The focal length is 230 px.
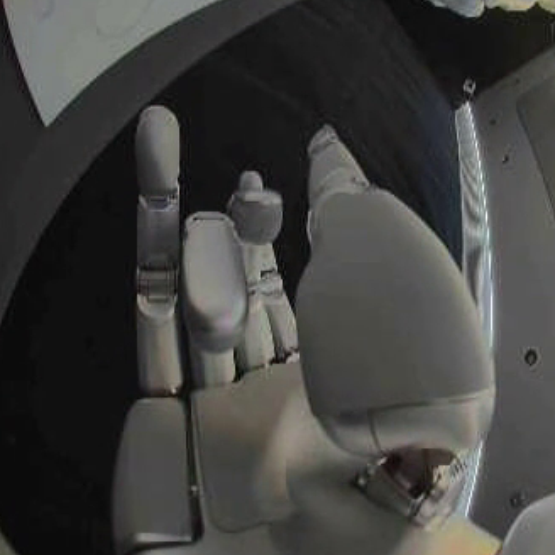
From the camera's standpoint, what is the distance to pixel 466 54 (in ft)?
4.42

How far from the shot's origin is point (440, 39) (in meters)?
1.37

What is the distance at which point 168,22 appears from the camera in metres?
0.16

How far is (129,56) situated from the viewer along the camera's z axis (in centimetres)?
16.1

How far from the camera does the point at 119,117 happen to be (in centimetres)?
21.1

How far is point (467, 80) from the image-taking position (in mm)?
1529

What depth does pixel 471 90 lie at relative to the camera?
158.3 cm

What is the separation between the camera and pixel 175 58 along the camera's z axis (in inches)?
9.17
